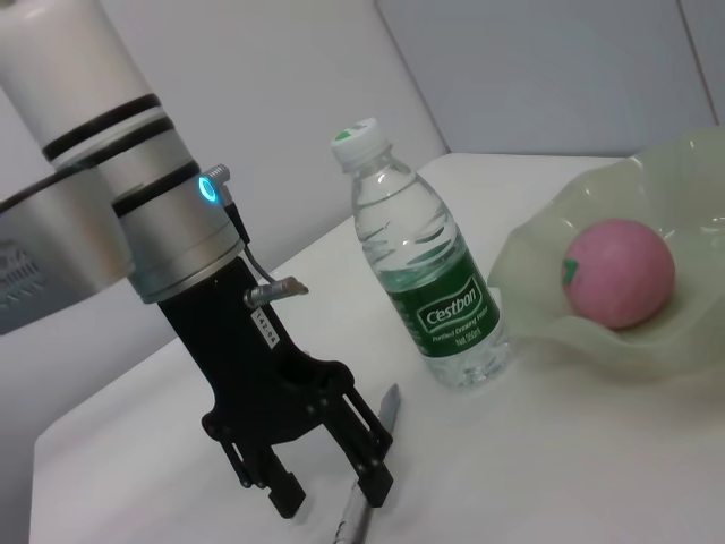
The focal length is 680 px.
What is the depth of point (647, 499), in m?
0.314
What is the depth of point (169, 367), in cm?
73.8
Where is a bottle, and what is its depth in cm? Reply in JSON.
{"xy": [428, 266], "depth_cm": 40.7}
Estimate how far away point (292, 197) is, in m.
0.850
